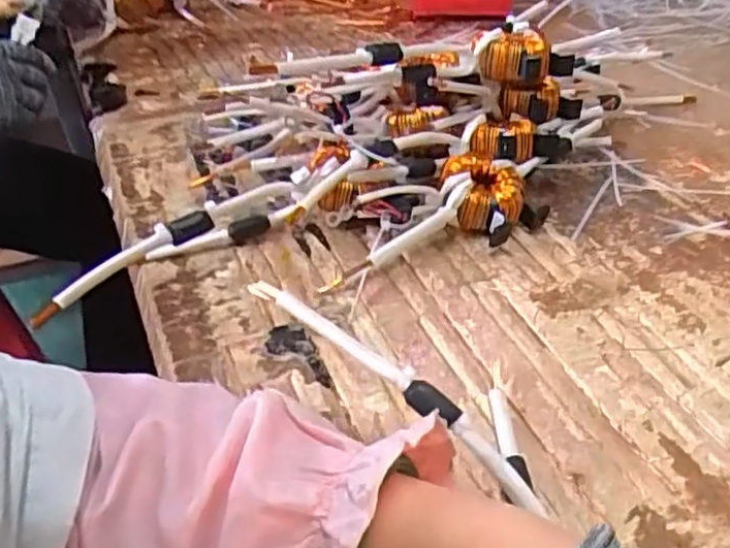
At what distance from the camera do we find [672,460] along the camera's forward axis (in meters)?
0.360

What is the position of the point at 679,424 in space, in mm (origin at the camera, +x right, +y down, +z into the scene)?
(191, 92, 379)

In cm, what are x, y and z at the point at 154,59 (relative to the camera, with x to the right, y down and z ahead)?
(-23.9, -25.2, 83.9)

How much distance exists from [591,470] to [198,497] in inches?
8.19

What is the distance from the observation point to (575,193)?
1.887 feet

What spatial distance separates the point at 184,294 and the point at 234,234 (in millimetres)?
65

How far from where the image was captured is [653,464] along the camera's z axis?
36.0 centimetres

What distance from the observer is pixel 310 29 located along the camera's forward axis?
3.023ft

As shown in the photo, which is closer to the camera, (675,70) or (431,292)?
(431,292)

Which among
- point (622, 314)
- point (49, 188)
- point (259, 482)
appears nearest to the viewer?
point (259, 482)

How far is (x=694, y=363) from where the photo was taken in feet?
1.367

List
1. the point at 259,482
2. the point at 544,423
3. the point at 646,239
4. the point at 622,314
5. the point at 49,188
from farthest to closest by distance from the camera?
1. the point at 49,188
2. the point at 646,239
3. the point at 622,314
4. the point at 544,423
5. the point at 259,482

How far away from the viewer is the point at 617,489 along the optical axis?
13.83 inches

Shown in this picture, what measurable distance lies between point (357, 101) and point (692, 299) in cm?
33.5

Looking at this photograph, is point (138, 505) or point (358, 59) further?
point (358, 59)

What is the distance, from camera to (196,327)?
465 mm

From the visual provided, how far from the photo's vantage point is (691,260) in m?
0.495

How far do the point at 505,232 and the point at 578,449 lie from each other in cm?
19.5

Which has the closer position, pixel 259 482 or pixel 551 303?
pixel 259 482

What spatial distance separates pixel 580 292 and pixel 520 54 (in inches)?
9.08

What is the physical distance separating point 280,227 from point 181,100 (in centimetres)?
26.2

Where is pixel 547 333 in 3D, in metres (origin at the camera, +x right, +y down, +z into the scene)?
(0.127, 0.041, 0.446)

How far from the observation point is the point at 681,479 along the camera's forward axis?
351 millimetres
